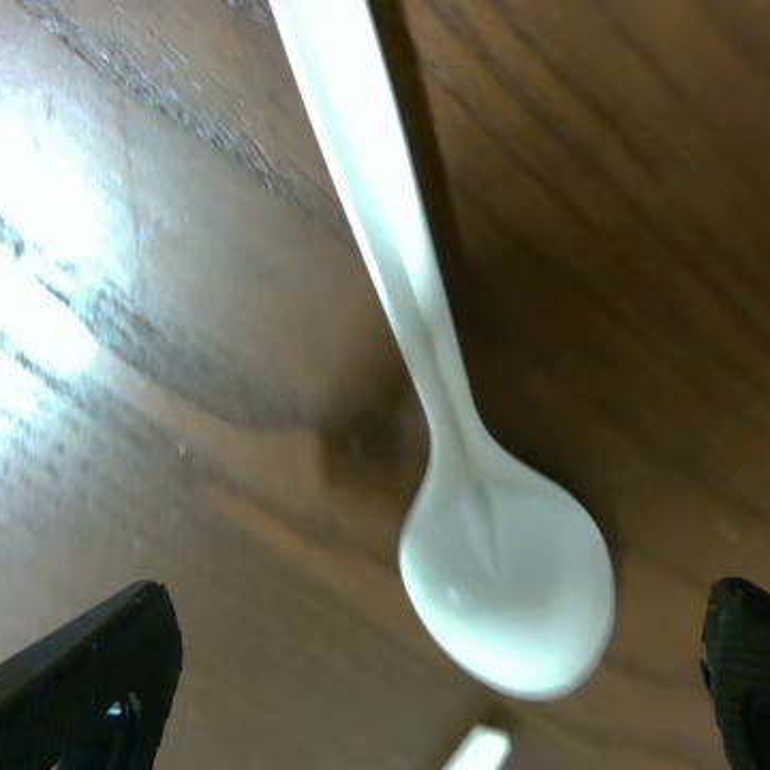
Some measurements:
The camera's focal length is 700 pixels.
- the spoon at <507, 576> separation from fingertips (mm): 42
